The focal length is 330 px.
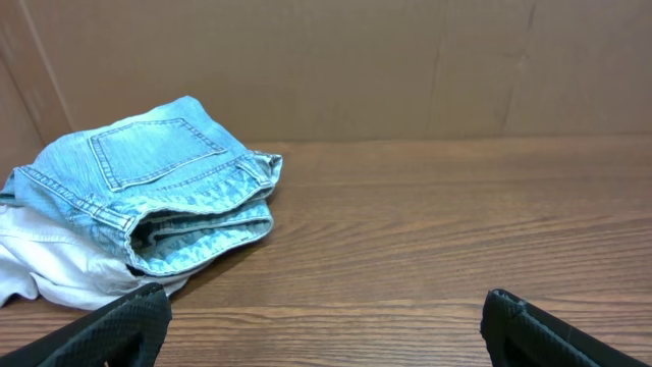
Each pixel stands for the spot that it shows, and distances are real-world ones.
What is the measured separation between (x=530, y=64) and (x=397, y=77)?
22.9 cm

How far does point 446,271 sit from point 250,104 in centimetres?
44.0

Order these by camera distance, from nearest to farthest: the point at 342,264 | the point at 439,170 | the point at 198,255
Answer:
the point at 198,255
the point at 342,264
the point at 439,170

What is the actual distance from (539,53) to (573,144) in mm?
175

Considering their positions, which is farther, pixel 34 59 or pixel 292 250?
pixel 34 59

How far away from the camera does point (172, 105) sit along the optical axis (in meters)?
0.491

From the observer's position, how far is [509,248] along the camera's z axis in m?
0.359

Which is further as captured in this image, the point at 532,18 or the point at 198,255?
the point at 532,18

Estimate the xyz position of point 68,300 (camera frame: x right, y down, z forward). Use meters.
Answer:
(-0.228, 0.102, 0.288)

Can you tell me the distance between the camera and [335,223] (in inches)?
15.93

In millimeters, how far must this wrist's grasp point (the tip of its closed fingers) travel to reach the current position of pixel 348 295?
227

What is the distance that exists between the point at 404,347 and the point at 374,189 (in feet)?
0.803

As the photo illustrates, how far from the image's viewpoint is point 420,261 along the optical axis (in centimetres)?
34.5

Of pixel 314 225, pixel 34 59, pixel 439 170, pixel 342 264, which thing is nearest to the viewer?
pixel 342 264

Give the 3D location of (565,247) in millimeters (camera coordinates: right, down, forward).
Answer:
(261, 69, 359)

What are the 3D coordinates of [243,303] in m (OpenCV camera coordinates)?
(-0.077, 0.110, 0.304)

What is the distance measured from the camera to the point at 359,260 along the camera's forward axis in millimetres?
349

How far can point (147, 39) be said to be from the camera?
0.547 m

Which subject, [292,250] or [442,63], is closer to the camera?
[292,250]

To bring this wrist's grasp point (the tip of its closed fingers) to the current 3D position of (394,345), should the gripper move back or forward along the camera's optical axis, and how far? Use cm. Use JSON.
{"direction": "forward", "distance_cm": 17.0}

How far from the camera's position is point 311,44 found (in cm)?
54.7

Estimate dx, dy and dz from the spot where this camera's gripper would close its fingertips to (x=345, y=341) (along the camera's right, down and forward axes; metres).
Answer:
(0.016, 0.094, 0.174)

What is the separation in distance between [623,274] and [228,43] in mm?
603

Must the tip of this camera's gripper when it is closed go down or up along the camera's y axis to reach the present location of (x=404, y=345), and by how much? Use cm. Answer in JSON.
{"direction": "down", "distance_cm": 9.5}

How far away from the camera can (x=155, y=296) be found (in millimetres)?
89

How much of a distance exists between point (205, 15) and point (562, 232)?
591 mm

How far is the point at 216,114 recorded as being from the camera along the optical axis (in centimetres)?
61.0
